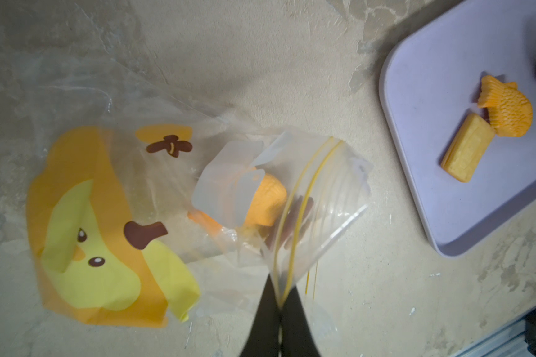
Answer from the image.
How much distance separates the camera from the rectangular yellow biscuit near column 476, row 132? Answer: approx. 19.8 centimetres
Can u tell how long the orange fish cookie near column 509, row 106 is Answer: approx. 6.8 centimetres
